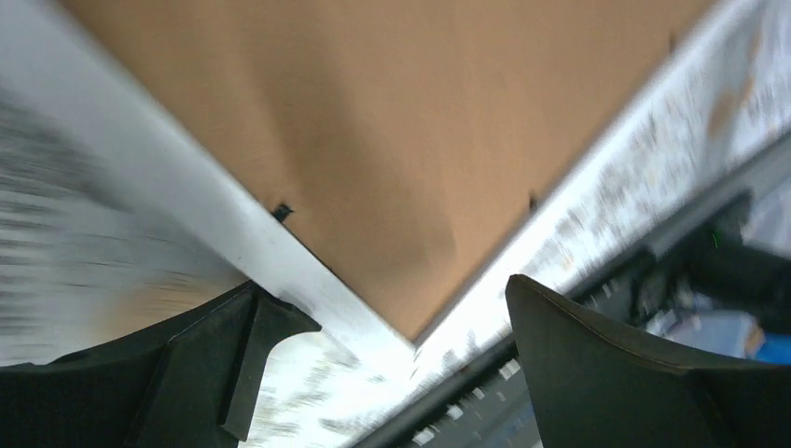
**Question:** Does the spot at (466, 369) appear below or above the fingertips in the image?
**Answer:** below

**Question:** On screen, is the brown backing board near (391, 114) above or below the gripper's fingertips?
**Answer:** above

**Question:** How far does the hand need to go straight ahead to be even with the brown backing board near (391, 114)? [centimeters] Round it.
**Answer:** 5 cm

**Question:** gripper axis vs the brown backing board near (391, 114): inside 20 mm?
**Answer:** no

